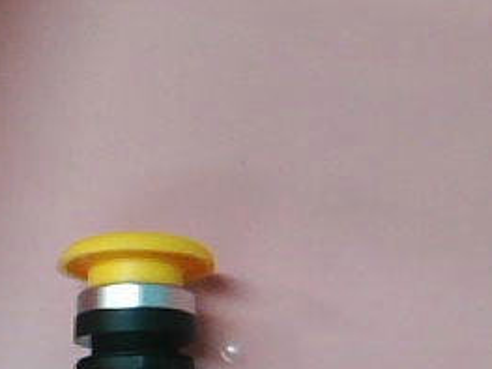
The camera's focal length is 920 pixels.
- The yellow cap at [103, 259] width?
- 0.5 inches
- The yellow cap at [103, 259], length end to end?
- 1.5 inches
